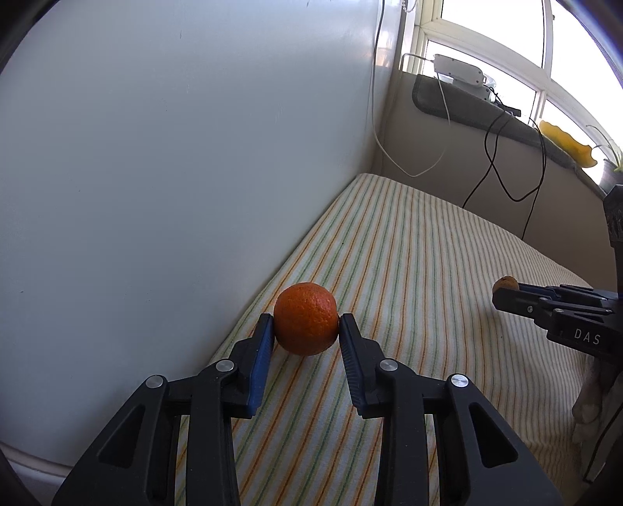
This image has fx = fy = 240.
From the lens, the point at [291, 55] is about 0.088 metres away.
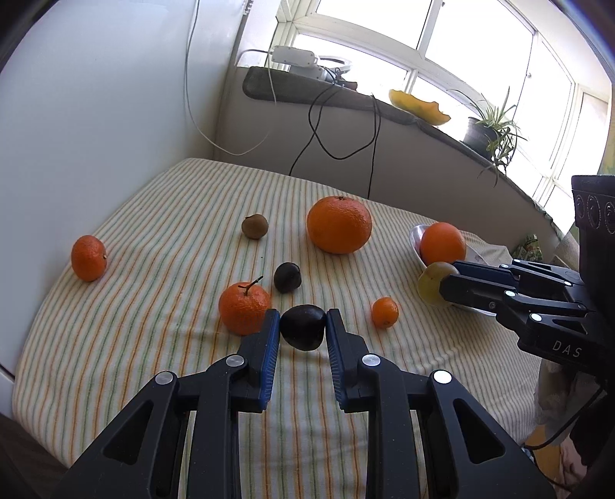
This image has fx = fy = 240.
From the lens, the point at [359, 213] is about 0.241 metres away.
